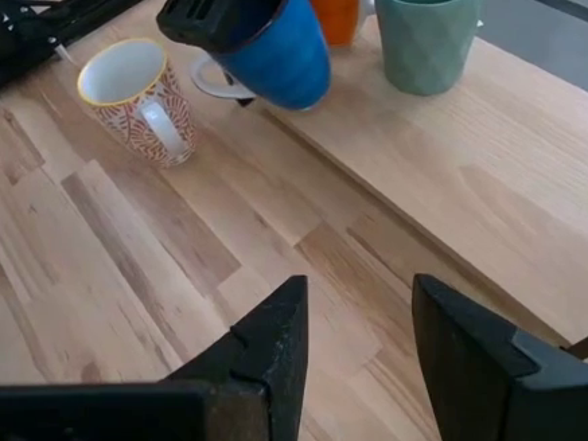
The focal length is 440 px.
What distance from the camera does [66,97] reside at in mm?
574

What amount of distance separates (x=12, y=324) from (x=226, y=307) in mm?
204

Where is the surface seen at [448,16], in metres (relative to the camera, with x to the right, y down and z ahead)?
(0.115, -0.151, 0.314)

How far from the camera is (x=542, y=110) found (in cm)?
35.8

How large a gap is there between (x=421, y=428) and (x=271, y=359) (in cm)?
28.5

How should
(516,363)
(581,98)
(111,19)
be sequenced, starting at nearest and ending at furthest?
(516,363), (581,98), (111,19)

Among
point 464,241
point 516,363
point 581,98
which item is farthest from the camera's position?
point 581,98

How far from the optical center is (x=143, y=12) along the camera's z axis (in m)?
0.64

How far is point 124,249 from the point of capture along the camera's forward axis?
0.43 m

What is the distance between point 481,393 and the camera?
0.07 m

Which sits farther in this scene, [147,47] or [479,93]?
[147,47]

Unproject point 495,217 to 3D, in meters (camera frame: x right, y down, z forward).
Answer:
(0.153, -0.003, 0.320)

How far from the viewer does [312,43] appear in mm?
343

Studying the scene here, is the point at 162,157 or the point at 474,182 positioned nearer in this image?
the point at 474,182

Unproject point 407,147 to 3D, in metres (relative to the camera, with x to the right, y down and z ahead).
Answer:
(0.098, -0.063, 0.370)

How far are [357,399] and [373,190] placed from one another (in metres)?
0.16

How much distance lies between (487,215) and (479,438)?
0.925 feet

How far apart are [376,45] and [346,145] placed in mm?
132

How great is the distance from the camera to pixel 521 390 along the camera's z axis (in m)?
0.06

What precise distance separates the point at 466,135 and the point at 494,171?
4.3 cm

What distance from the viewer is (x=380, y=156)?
371 millimetres

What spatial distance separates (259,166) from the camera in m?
0.45
